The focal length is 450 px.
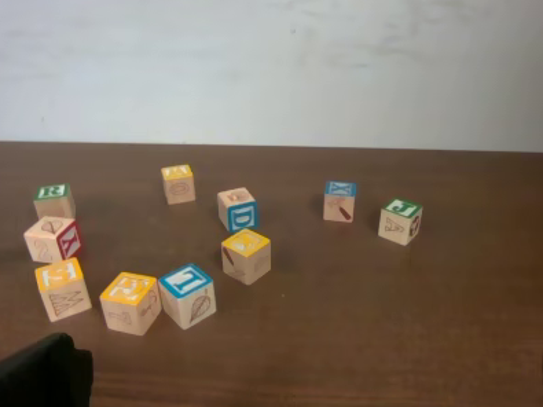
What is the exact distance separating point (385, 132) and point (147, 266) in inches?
15.15

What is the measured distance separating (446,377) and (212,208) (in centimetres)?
29.3

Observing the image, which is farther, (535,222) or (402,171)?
(402,171)

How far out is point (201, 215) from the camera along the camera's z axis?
0.483 metres

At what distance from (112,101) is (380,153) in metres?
0.380

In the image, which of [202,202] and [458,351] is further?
[202,202]

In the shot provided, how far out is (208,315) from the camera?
0.350m

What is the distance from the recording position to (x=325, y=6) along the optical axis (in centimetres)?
55.0

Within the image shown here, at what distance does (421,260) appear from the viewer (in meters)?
0.407

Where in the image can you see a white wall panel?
[274, 55]

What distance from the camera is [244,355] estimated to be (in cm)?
31.6

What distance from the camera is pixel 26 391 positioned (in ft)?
0.269

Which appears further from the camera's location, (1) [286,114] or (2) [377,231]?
(1) [286,114]

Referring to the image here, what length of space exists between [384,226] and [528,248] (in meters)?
0.143

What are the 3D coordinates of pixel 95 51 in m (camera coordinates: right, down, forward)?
(-0.229, -0.199, 0.594)

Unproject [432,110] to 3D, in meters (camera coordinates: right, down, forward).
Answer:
(0.225, -0.129, 0.607)

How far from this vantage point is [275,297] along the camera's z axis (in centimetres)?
36.8

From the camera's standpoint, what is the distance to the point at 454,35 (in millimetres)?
556
